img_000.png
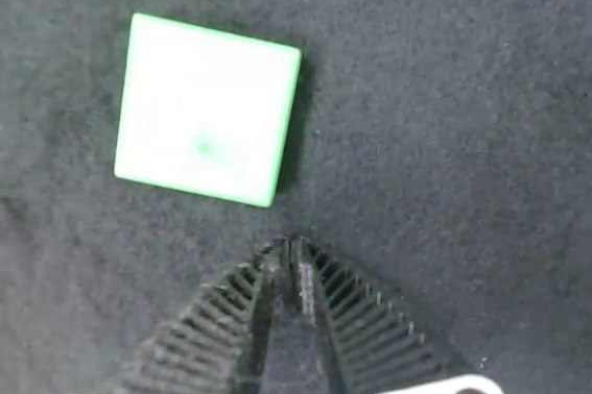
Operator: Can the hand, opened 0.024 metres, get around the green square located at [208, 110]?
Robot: No
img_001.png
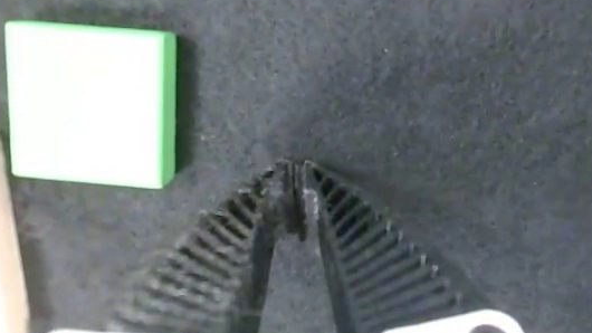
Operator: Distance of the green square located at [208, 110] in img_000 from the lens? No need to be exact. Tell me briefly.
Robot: 0.10 metres.
